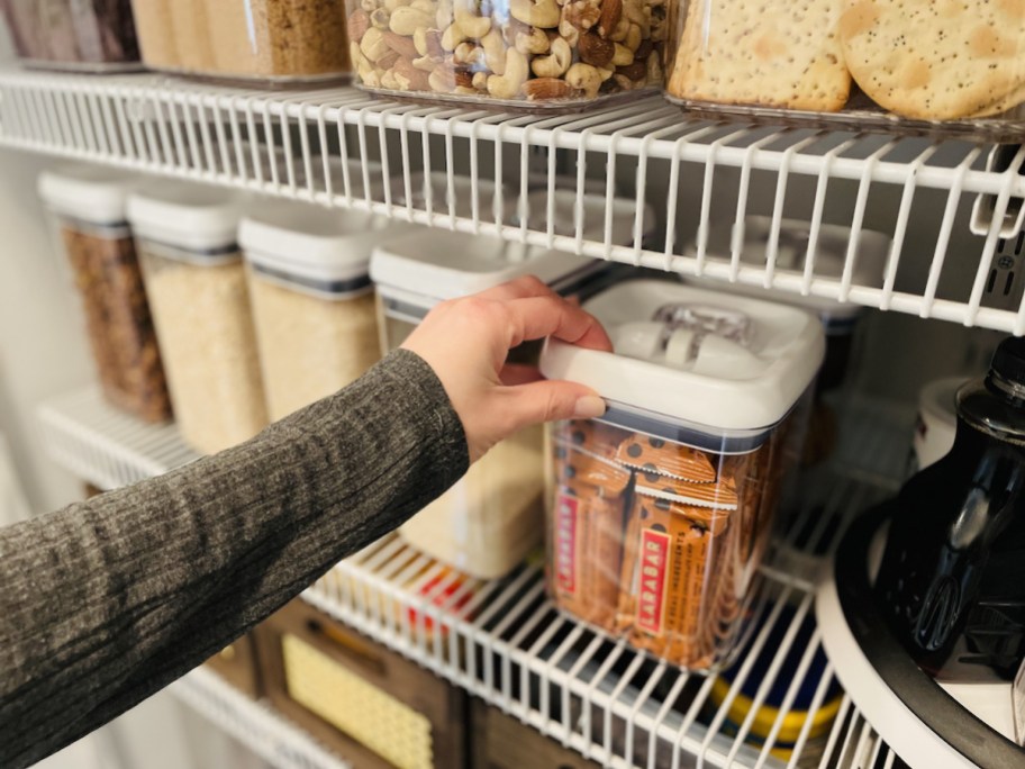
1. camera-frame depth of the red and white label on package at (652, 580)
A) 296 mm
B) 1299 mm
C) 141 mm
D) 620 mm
D
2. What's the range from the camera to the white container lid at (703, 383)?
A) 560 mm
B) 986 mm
A
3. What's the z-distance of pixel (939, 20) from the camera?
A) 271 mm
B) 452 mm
B
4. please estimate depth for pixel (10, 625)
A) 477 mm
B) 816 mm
A
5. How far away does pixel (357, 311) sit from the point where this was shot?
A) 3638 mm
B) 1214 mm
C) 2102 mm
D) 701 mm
D
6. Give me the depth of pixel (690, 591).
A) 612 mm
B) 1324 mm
A
